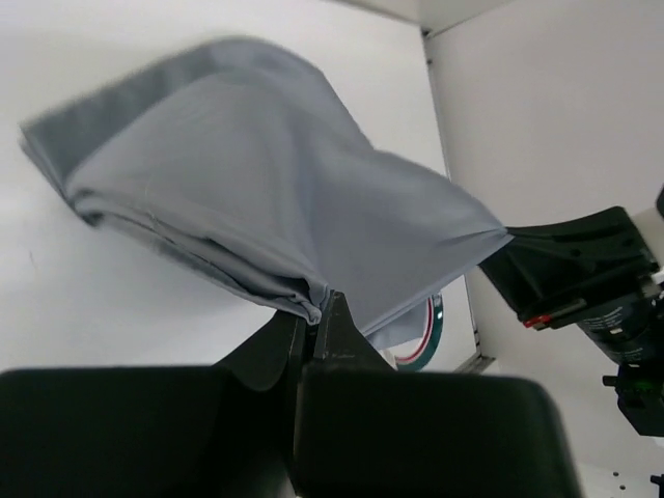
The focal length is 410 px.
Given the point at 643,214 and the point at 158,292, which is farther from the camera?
the point at 158,292

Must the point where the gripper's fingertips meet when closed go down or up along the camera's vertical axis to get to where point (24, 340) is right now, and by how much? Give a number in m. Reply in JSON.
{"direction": "down", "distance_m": 0.059}

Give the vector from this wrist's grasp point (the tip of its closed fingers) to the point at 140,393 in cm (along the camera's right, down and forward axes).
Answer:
(-1.0, -0.5, -11.6)

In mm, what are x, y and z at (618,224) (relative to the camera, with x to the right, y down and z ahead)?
(212, -21, 298)

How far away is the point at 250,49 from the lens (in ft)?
1.653

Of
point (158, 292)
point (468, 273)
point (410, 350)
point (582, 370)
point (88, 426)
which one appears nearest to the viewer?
point (88, 426)

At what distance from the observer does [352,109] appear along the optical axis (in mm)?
663

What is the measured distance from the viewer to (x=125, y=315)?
0.404m

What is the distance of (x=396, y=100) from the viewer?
0.752 m

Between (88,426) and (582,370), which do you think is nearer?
(88,426)

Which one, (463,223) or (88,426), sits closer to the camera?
(88,426)

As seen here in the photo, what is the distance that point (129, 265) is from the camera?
40.9 cm

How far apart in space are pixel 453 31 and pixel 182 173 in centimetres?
77.9

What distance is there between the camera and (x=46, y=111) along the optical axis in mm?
361

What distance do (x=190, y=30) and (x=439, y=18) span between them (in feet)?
1.804

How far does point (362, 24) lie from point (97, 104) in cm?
48.6

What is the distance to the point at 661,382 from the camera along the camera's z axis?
13.38 inches

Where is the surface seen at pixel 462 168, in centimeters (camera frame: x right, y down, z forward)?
(28.9, -18.7, 90.3)

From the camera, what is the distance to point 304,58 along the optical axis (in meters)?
0.581

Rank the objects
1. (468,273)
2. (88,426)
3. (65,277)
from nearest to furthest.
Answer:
(88,426) → (65,277) → (468,273)

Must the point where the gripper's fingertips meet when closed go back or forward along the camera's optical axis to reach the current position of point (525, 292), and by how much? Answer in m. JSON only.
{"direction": "forward", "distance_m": 0.175}

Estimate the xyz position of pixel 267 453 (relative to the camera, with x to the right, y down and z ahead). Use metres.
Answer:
(-0.010, 0.031, 0.062)

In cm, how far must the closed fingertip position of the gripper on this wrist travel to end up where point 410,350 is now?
61.1

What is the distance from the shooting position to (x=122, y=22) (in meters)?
0.424

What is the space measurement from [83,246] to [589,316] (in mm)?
445

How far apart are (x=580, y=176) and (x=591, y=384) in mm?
412

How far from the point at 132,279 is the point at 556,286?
38.8cm
